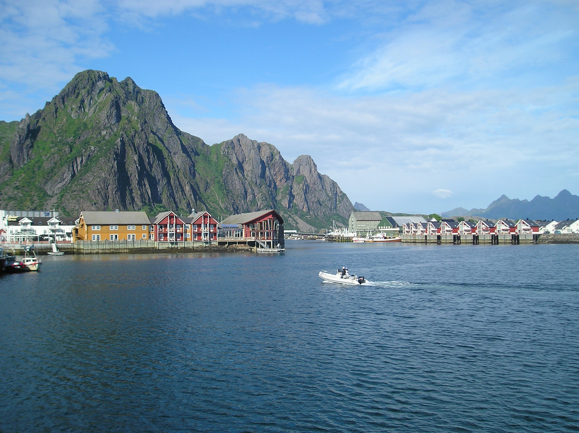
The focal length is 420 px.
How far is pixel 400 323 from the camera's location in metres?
34.6

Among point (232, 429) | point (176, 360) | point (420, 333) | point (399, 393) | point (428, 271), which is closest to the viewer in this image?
point (232, 429)

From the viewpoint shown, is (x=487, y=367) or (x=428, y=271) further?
(x=428, y=271)

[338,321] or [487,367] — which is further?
[338,321]

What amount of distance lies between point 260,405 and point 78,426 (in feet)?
26.3

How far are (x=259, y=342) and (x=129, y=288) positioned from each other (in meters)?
30.6

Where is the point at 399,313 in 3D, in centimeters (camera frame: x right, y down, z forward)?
(1009, 893, 3838)

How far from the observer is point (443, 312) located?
38844mm

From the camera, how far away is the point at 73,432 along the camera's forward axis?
17688mm

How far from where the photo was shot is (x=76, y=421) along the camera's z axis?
733 inches

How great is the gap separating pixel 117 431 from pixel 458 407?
1532 centimetres

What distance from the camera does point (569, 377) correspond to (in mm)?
22672

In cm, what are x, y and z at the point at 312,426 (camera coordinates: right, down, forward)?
(98, 905, 1798)

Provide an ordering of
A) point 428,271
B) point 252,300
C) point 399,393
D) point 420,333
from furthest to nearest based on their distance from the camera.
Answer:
point 428,271 > point 252,300 > point 420,333 > point 399,393

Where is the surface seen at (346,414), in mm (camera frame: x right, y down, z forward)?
(2598, 9046, 19062)

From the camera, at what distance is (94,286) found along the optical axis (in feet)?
183

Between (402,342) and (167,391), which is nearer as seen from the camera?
(167,391)

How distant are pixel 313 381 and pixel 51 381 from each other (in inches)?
570

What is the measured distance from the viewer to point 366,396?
822 inches

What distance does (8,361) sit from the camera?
1022 inches

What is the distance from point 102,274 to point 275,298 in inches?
1458

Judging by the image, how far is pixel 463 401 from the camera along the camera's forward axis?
20031mm

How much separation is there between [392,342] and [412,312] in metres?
10.5
